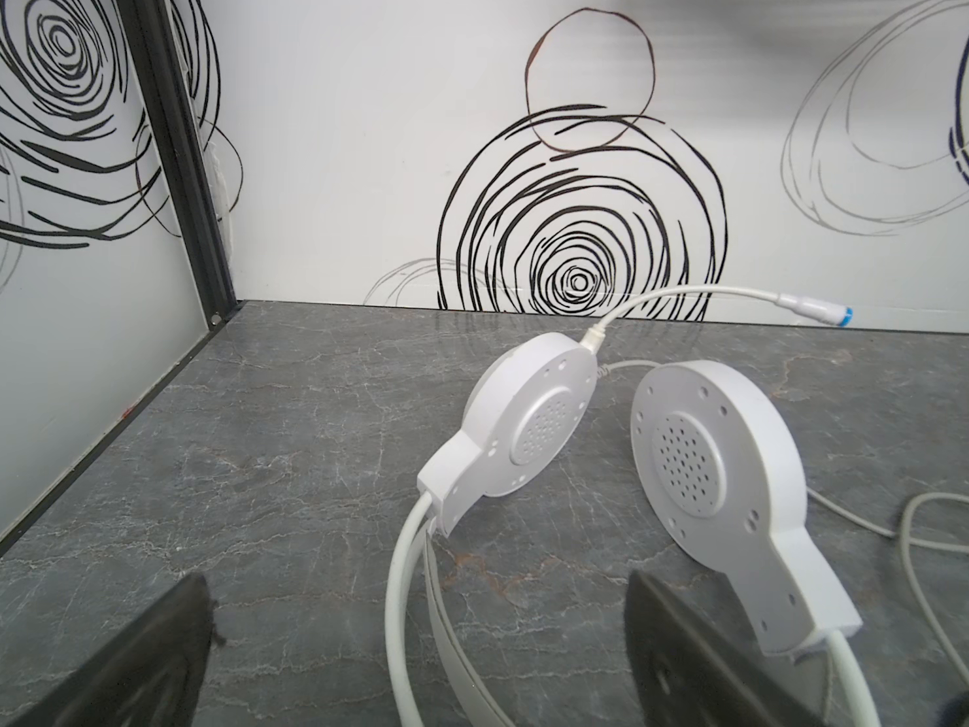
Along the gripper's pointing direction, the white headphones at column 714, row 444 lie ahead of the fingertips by 4.2 inches.
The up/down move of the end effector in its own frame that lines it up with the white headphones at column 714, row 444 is 2.0 inches down.
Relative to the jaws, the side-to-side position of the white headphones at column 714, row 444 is 5.7 inches right.
